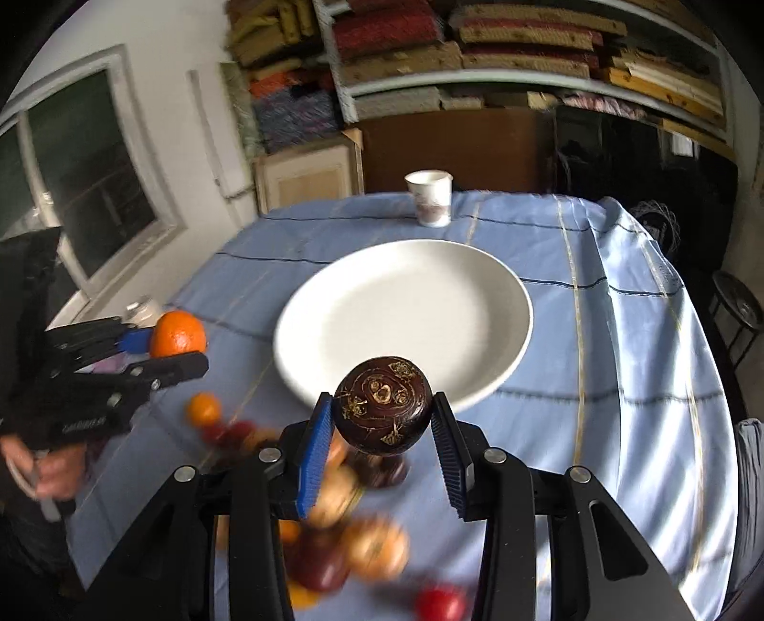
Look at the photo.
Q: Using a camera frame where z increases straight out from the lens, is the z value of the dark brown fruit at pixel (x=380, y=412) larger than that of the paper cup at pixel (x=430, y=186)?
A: No
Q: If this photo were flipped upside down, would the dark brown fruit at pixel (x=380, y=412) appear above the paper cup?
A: Yes
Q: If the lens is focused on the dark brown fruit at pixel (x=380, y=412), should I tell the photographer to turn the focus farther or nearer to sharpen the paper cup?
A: Farther
